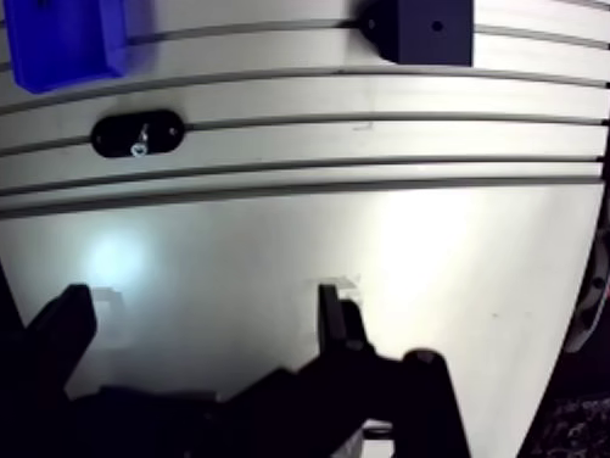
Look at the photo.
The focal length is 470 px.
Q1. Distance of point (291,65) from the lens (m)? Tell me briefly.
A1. The distance from the camera to point (291,65) is 0.456 meters.

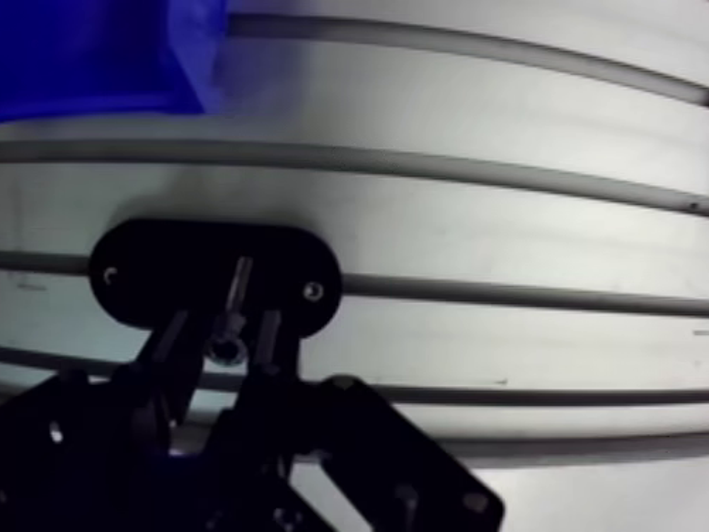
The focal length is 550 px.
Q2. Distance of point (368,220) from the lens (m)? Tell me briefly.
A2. The distance from the camera to point (368,220) is 0.212 meters.

